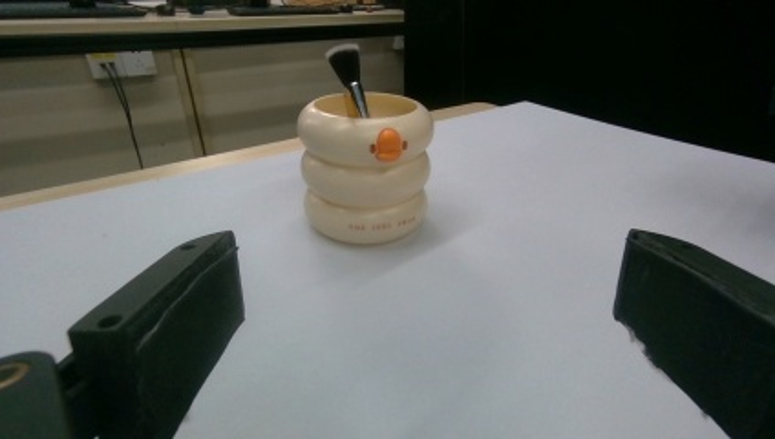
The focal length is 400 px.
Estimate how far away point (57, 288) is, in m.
0.262
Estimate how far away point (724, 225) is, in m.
0.349
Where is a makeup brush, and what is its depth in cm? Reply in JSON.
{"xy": [342, 55], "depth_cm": 31.0}
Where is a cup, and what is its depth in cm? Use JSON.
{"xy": [364, 160], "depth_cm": 26.8}
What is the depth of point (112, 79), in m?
1.183
